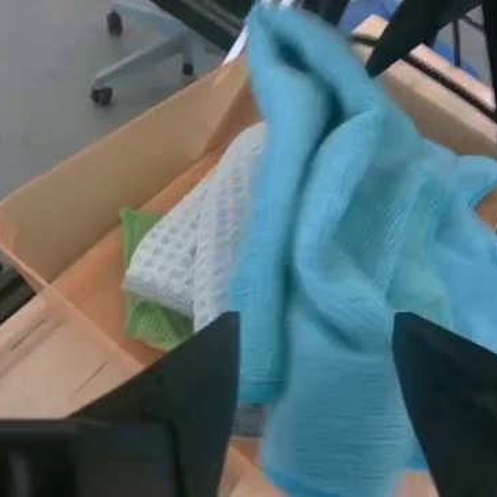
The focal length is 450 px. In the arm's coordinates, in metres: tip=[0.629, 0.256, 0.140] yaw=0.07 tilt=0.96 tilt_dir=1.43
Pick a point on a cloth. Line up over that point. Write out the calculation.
Cloth: pixel (333, 449)
Going straight down, the gripper lands at: (281, 366)
Error right in the picture ≈ 0.016 m
Error up in the picture ≈ -0.022 m
Picture right, in the arm's axes = (cos(yaw), sin(yaw)) = (cos(0.07), sin(0.07)) = (0.998, 0.070)
Picture up, in the arm's axes = (-sin(yaw), cos(yaw)) = (-0.070, 0.998)
Move = error right × picture right + error up × picture up = 0.016 × (0.998, 0.070) + (-0.022) × (-0.070, 0.998) = (0.018, -0.021) m
Goal = tip + move = (0.629, 0.256) + (0.018, -0.021) = (0.647, 0.235) m
Length of the move = √(0.018² + (-0.021)²) = 0.028 m
Lined up before moving (within 0.02 m)? 0.028 ≥ 0.02, so no
